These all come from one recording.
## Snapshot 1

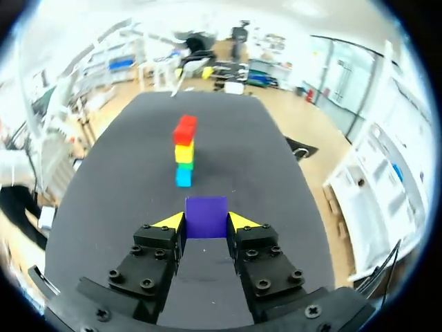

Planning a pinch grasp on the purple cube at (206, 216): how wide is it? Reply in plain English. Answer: The real-world width of the purple cube at (206, 216) is close to 1.3in.
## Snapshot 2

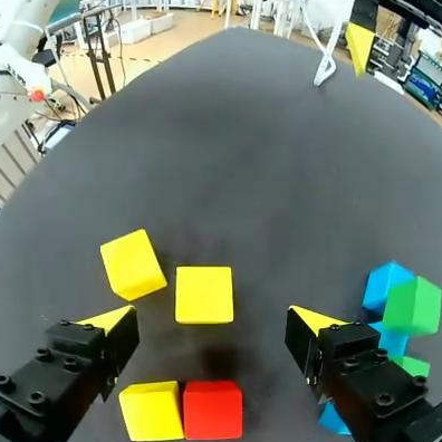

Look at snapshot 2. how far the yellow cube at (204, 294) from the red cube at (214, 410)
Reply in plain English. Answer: The estimated distance from the red cube at (214, 410) to the yellow cube at (204, 294) is 2.4in.
